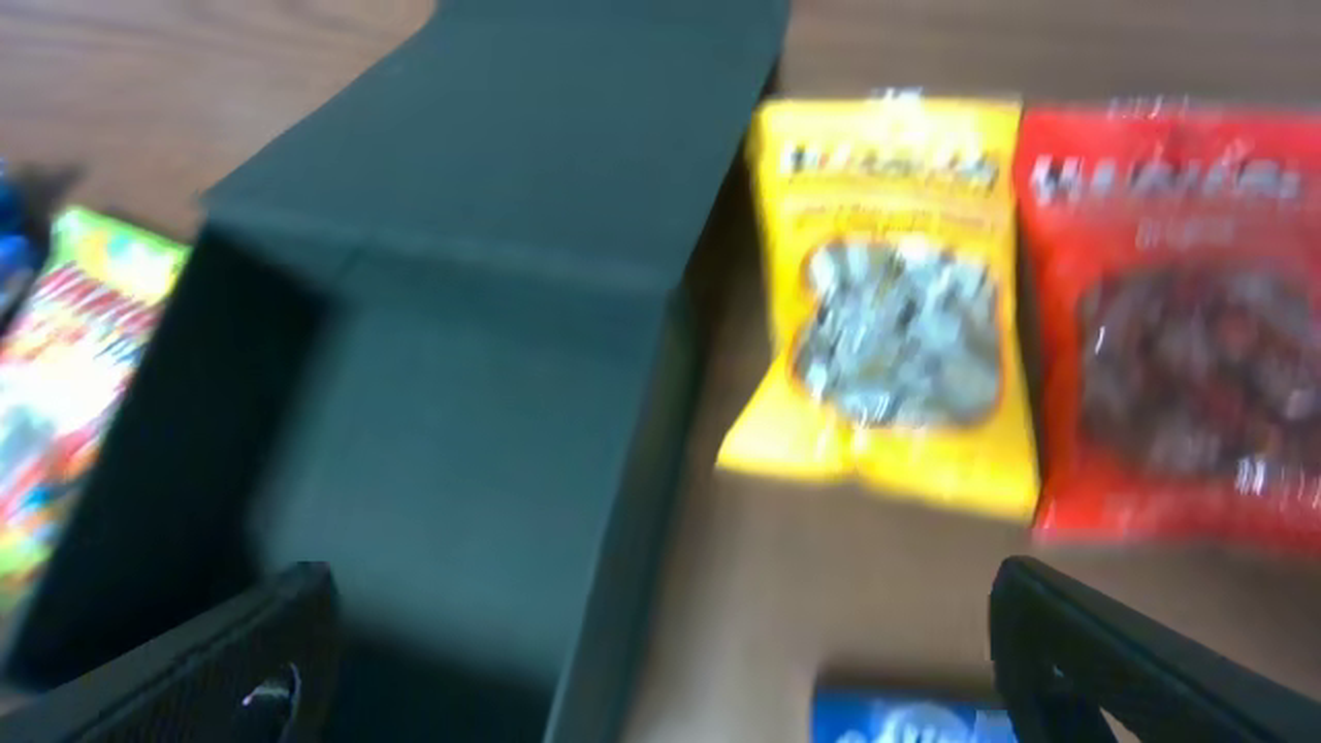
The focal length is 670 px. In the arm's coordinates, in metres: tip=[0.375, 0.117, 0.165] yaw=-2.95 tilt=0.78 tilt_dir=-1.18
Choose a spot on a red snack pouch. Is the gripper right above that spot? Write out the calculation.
Red snack pouch: at (1185, 329)
Where the gripper would land: (743, 607)
Gap right in the picture ≈ 0.157 m
Gap up in the picture ≈ 0.092 m
Picture right, in the arm's axes = (cos(yaw), sin(yaw)) = (cos(-2.95), sin(-2.95)) = (-0.982, -0.190)
Picture up, in the arm's axes = (-sin(yaw), cos(yaw)) = (0.190, -0.982)
Move = gap right × picture right + gap up × picture up = 0.157 × (-0.982, -0.190) + 0.092 × (0.190, -0.982) = (-0.137, -0.120) m
New position = tip + move = (0.375, 0.117) + (-0.137, -0.120) = (0.238, -0.003) m
Length of the move = √((-0.137)² + (-0.120)²) = 0.182 m
Lined up (within 0.02 m)? 0.182 ≥ 0.02, so no
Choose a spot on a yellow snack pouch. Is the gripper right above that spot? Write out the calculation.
Yellow snack pouch: at (890, 310)
Where the gripper would land: (743, 607)
Gap right in the picture ≈ 0.061 m
Gap up in the picture ≈ 0.105 m
Picture right, in the arm's axes = (cos(yaw), sin(yaw)) = (cos(-2.95), sin(-2.95)) = (-0.982, -0.190)
Picture up, in the arm's axes = (-sin(yaw), cos(yaw)) = (0.190, -0.982)
Move = gap right × picture right + gap up × picture up = 0.061 × (-0.982, -0.190) + 0.105 × (0.190, -0.982) = (-0.040, -0.115) m
New position = tip + move = (0.375, 0.117) + (-0.040, -0.115) = (0.335, 0.002) m
Length of the move = √((-0.040)² + (-0.115)²) = 0.122 m
Lined up (within 0.02 m)? 0.122 ≥ 0.02, so no
